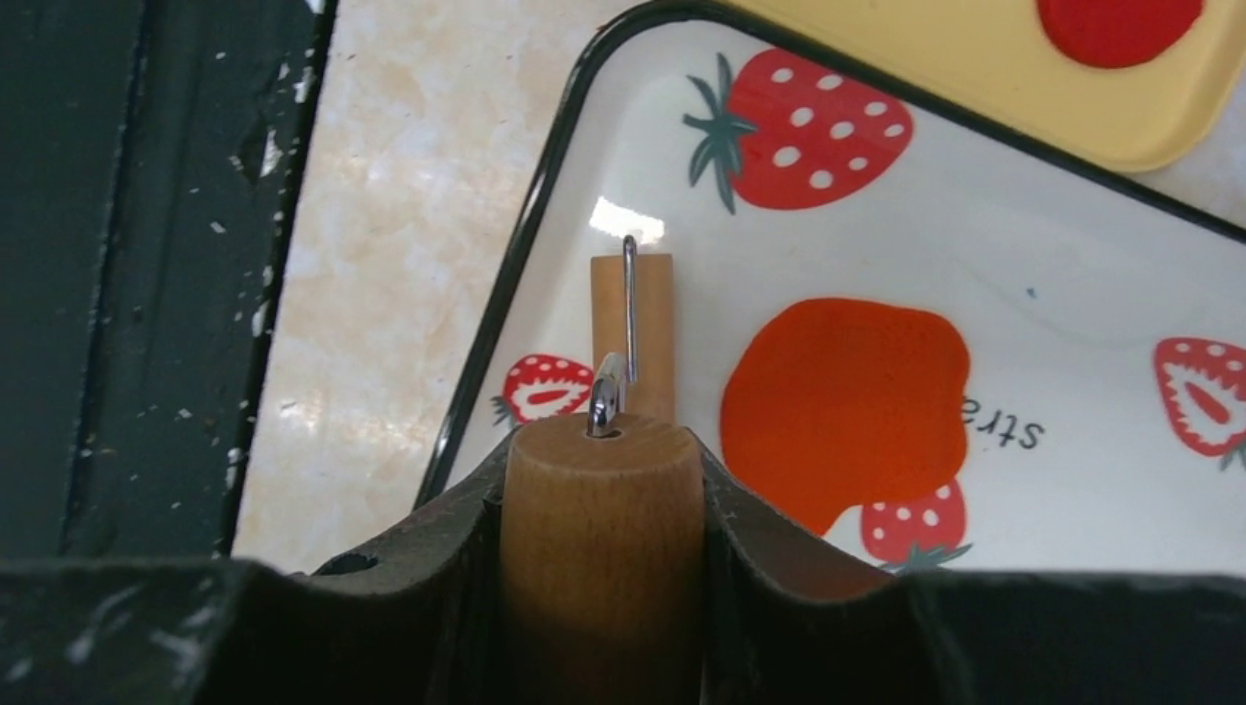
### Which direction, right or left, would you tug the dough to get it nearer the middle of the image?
Left

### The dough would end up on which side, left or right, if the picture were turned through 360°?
Right

